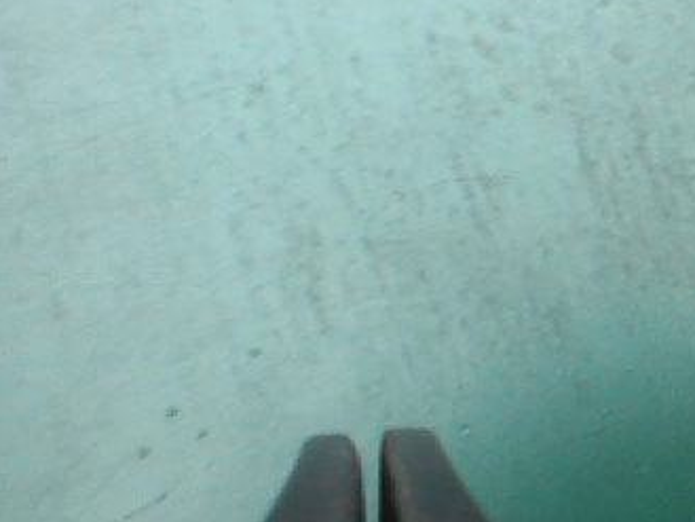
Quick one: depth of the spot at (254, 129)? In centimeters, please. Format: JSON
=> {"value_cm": 35.2}
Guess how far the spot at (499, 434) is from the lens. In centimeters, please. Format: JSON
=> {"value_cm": 32.9}
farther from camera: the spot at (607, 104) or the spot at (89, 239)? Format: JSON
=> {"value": "spot at (607, 104)"}
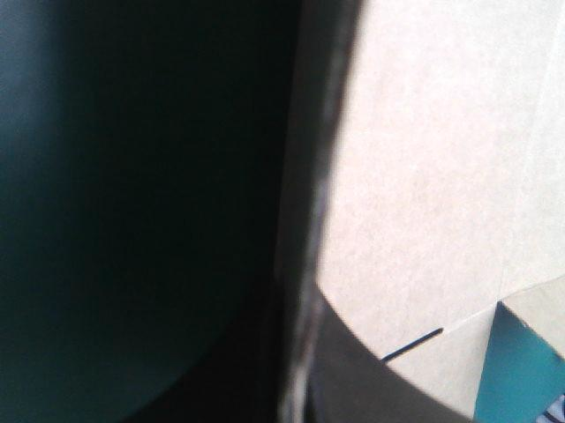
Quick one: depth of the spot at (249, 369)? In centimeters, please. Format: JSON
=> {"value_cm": 7.3}
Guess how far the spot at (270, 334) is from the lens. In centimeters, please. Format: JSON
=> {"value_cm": 8.6}
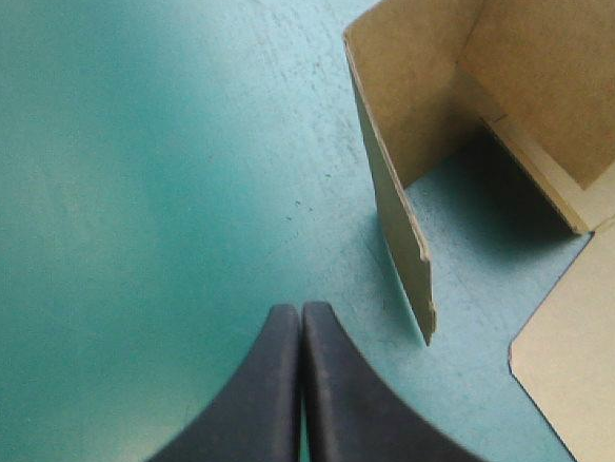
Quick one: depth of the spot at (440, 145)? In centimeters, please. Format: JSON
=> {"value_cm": 35.2}
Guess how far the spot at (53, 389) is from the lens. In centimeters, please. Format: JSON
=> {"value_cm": 36.3}
